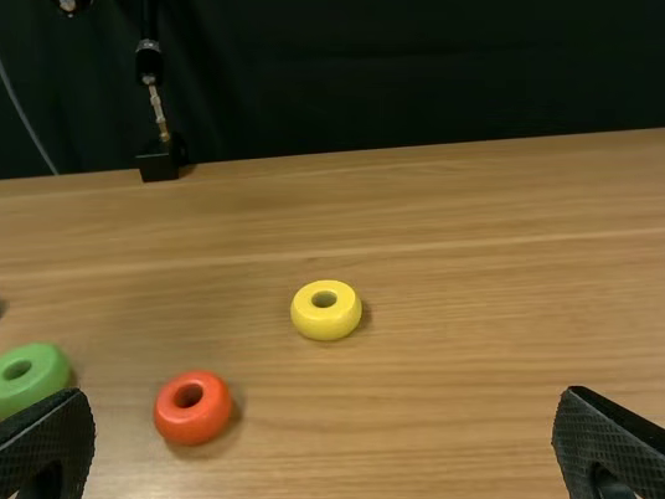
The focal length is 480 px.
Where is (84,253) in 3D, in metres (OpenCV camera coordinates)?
(-0.237, 0.004, 0.453)

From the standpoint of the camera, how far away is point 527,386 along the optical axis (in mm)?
284

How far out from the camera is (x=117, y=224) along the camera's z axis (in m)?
0.499

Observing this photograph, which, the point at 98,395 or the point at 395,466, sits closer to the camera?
the point at 395,466

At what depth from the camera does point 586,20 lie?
61.3cm

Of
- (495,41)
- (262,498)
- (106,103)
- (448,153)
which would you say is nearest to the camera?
(262,498)

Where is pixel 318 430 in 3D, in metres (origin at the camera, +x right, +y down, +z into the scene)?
(-0.008, 0.101, 0.270)

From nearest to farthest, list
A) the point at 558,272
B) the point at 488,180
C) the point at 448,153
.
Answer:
the point at 558,272 → the point at 488,180 → the point at 448,153

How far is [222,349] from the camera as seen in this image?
33.1cm

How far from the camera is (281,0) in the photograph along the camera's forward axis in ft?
2.008

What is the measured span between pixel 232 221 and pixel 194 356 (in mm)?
184

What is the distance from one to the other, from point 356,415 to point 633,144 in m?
0.485

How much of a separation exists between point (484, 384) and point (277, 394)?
124mm

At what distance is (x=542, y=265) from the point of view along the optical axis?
0.381 metres

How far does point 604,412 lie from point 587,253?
347 mm

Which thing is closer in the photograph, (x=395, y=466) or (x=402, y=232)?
(x=395, y=466)

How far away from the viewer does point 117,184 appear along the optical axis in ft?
1.923

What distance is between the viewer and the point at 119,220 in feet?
1.656

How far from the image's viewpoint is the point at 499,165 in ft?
1.768

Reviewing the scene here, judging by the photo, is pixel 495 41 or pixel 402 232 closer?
pixel 402 232

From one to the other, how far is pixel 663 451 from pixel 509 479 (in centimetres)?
19.6

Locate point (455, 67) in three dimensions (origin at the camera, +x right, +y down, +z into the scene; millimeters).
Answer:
(167, -246, 649)

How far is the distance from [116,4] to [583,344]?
0.653 metres
